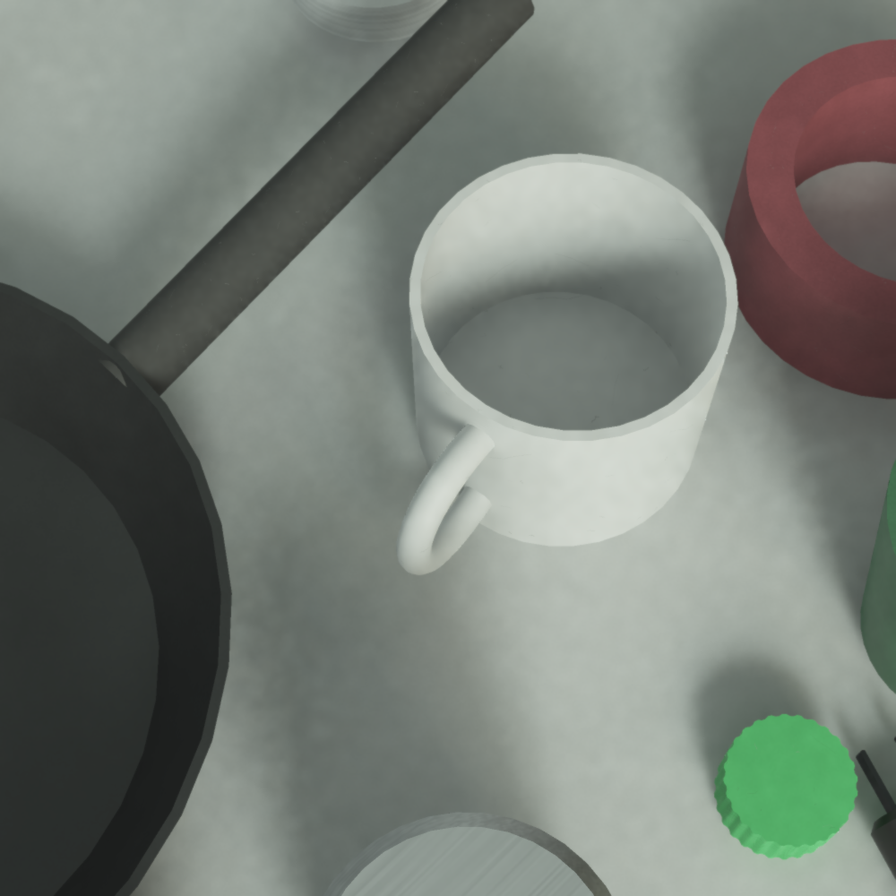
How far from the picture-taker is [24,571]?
0.506m

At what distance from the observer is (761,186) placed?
508mm

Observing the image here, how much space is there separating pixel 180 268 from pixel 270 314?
0.035m

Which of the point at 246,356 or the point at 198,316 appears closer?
the point at 198,316

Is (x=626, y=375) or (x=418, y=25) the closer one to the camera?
(x=626, y=375)

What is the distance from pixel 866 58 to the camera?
527 millimetres

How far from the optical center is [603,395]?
52.8 centimetres

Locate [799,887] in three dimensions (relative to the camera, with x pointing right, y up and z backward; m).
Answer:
(0.100, -0.125, -0.470)

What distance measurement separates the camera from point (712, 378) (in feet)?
1.471

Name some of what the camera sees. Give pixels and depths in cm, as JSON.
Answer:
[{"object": "cap", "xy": [785, 787], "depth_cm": 46.2}]

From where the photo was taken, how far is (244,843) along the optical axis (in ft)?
1.561

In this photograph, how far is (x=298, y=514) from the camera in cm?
51.7

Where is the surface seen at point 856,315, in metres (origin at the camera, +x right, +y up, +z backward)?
(0.121, 0.039, -0.492)

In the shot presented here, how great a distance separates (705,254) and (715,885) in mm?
179

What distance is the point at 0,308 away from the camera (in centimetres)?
50.2

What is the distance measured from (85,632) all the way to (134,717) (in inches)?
1.22

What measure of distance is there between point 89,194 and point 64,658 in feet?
0.542

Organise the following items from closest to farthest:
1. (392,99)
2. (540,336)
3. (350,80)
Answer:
(392,99) < (540,336) < (350,80)
